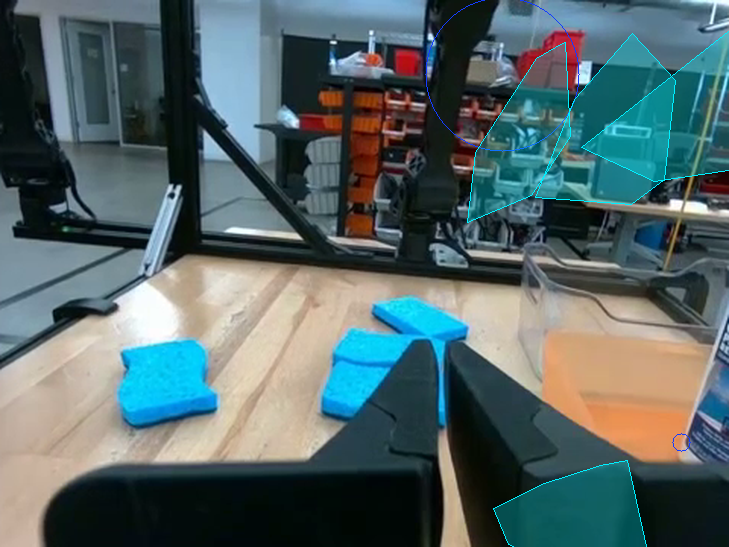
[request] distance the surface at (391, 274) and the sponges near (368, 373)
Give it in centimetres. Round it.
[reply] Around 35 centimeters.
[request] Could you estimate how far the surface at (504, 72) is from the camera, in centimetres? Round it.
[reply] Its depth is about 203 centimeters.
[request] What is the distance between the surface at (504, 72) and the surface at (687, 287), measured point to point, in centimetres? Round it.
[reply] approx 159 centimeters
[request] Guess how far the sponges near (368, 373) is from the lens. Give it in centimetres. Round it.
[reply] That's 44 centimeters.
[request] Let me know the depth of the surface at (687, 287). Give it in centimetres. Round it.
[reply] 70 centimeters from the camera.
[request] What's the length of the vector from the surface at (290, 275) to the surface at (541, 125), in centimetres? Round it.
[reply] Just about 165 centimeters.
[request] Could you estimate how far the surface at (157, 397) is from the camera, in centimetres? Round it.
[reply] Close to 38 centimeters.
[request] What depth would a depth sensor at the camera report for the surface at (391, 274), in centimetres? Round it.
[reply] The camera is 78 centimeters from the surface at (391, 274).
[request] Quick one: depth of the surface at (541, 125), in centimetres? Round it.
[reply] 200 centimeters or so.
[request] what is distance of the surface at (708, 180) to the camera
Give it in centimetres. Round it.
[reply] That's 282 centimeters.
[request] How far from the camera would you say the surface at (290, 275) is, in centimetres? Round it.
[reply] The camera is 73 centimeters from the surface at (290, 275).
